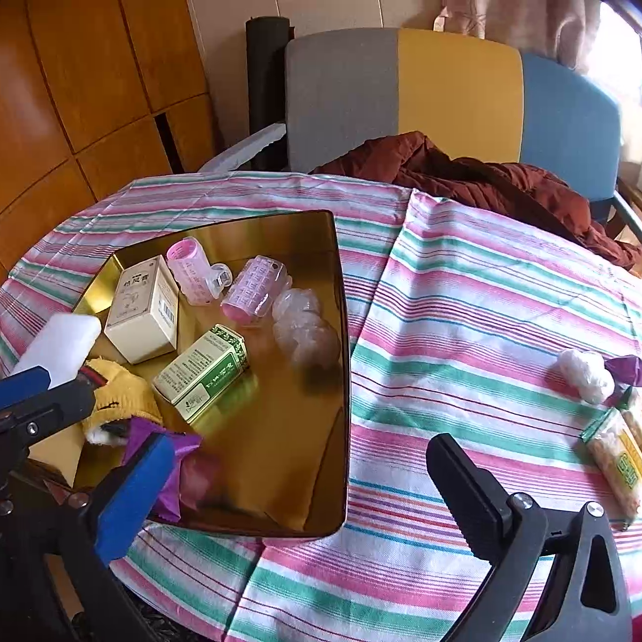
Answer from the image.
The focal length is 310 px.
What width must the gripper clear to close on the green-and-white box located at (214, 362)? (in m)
I'd say 0.041 meters.
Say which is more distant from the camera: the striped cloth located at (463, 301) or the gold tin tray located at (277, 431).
The striped cloth, by depth.
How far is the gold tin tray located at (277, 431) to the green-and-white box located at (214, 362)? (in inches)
Approximately 2.6 inches.
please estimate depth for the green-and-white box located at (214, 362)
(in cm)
20.8 centimeters, roughly.
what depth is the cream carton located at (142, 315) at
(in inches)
Looks like 8.9 inches.
